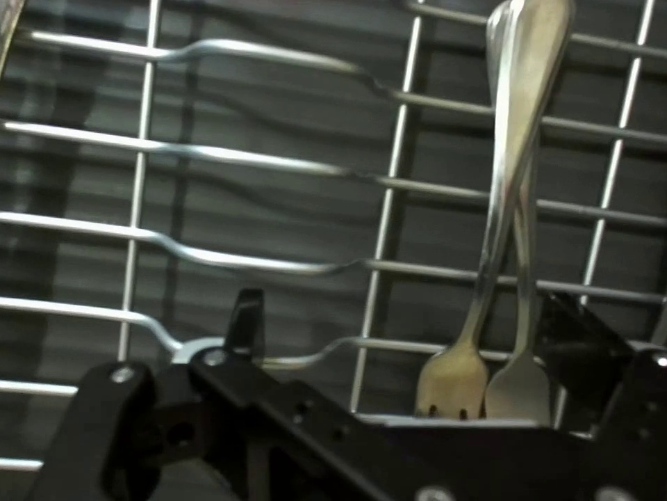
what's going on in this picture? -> a black robotic gripper is reaching toward a couple of silver utensils that cross each other on a metal wire rack.
does the camera sit more than 90 millimetres from the point seen at (501, 209) -> yes
Under 100 millimetres from the camera, the surface at (169, 106)? -> no
What distance separates the surface at (454, 396) from the camera in mm? A rough figure will do. -> 208 millimetres
What's the depth of the surface at (467, 142) in this frame in mm? A rough figure will do. -> 212 millimetres
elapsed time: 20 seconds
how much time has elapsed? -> 20 seconds have elapsed.
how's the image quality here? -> it's fairly dim and a bit soft, with some bright glints on the metal.
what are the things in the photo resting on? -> a metal wire rack
